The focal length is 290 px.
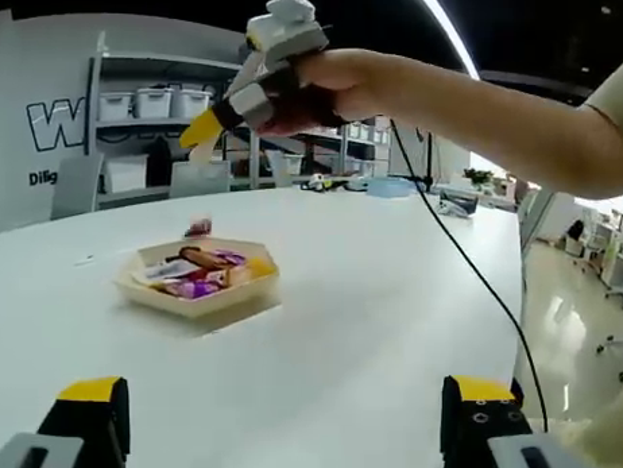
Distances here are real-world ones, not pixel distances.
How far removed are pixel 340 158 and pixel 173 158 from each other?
86.06 inches

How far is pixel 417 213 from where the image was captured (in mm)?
1014

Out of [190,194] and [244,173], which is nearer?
[190,194]

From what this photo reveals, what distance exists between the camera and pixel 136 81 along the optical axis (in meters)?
2.026

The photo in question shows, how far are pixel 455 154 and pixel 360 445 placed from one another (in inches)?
214.51

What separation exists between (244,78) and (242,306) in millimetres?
250

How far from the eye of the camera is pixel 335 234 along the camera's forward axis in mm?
642

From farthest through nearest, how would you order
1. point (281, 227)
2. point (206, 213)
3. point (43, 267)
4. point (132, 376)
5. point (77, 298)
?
point (206, 213) → point (281, 227) → point (43, 267) → point (77, 298) → point (132, 376)

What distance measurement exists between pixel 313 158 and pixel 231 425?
12.368ft

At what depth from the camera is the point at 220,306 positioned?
10.89 inches

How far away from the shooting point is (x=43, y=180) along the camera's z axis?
5.301 ft

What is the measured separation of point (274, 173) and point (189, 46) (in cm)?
193.1

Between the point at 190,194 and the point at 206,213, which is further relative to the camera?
the point at 190,194

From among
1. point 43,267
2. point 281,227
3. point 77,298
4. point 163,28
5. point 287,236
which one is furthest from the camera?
point 163,28

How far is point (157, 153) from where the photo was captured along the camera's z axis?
91.72 inches

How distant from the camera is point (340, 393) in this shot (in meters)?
0.189

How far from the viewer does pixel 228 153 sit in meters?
2.958

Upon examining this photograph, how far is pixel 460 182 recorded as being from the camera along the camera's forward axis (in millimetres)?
3266

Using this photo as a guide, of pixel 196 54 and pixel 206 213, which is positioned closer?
pixel 206 213

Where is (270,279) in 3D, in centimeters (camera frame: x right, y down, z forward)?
(-4.6, 5.1, 31.6)

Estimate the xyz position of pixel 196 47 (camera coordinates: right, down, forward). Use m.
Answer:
(-1.201, -2.106, 2.483)

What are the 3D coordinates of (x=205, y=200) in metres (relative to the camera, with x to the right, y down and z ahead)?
(-0.413, -0.138, 1.064)

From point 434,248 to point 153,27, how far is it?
3264mm
